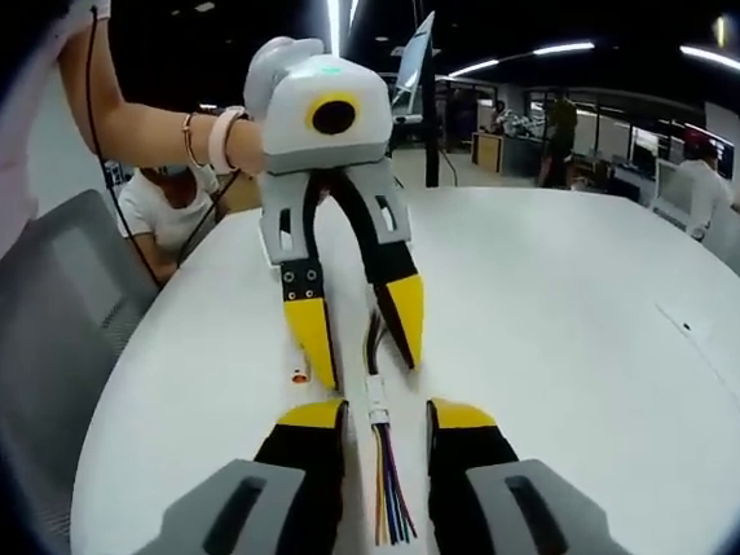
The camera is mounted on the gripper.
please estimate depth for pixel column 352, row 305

230 mm from the camera.

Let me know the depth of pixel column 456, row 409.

Roughly 90 mm from the viewpoint.

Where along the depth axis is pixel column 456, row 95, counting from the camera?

Roughly 4440 mm.

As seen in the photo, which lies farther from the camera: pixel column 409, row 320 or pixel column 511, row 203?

I think pixel column 511, row 203.

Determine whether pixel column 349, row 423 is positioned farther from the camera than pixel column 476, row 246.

no

